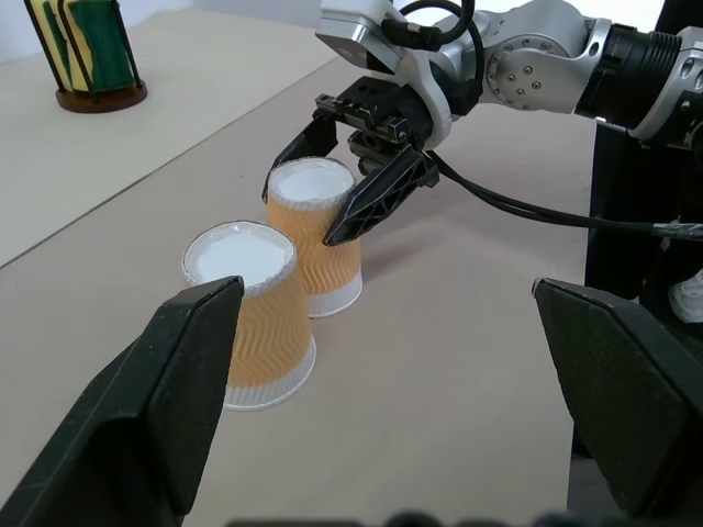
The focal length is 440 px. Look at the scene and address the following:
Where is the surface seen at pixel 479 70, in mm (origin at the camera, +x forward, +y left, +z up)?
(281, -84, 127)

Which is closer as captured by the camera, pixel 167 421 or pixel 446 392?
pixel 167 421

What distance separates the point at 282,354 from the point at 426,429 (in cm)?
8.5

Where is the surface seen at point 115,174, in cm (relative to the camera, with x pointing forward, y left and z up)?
(39.6, 21.8, 8.4)

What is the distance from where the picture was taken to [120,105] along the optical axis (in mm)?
492

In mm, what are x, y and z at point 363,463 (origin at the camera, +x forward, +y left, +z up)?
(211, -6, -98)

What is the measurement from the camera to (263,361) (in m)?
0.222

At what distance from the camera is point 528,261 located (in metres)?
0.322

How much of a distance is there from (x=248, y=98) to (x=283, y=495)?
0.464 meters

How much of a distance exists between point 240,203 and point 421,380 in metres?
0.215

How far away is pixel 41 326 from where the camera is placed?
0.875 ft

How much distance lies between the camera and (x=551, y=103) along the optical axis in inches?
11.07

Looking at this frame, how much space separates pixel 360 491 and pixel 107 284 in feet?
0.709

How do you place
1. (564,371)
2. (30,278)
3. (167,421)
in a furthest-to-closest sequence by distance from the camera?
1. (30,278)
2. (564,371)
3. (167,421)

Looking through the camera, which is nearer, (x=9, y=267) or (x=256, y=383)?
(x=256, y=383)

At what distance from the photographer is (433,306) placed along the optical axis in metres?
0.287

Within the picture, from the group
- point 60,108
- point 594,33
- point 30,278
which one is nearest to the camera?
point 594,33

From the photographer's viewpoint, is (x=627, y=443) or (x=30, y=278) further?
(x=30, y=278)

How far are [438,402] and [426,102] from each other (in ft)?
0.580

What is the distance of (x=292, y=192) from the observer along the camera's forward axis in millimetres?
240

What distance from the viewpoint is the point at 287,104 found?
0.519m

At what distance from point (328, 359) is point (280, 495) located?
7.9 centimetres

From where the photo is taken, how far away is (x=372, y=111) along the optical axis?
0.256 metres
